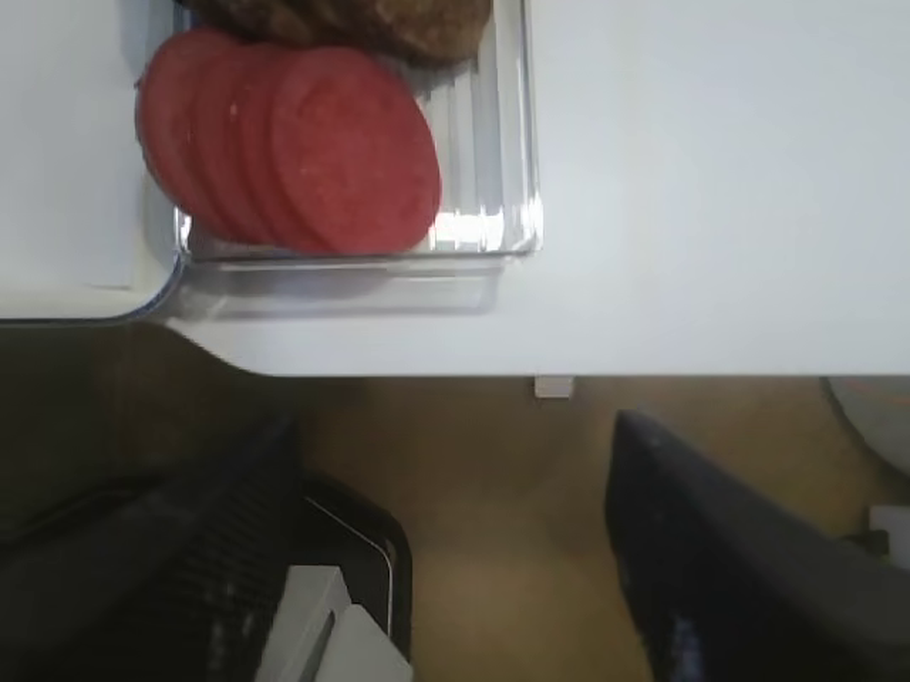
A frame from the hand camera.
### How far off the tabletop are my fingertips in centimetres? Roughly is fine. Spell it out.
Seventeen centimetres.

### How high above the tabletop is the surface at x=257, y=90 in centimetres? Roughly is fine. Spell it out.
Five centimetres.

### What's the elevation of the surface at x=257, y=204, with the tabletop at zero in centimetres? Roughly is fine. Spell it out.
Five centimetres.

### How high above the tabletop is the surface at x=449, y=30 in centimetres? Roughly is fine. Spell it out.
Two centimetres.

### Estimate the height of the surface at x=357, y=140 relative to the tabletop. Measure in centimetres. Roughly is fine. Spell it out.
Four centimetres.

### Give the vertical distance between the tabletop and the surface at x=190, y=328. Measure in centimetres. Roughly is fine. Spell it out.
Zero centimetres.

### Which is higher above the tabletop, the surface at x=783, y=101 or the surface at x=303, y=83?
The surface at x=303, y=83.

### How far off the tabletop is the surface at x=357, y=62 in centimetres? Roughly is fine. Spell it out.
Four centimetres.

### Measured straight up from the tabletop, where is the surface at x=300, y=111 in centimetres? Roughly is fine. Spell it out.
Five centimetres.

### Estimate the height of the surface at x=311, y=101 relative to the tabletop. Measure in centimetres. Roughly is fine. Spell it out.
Five centimetres.

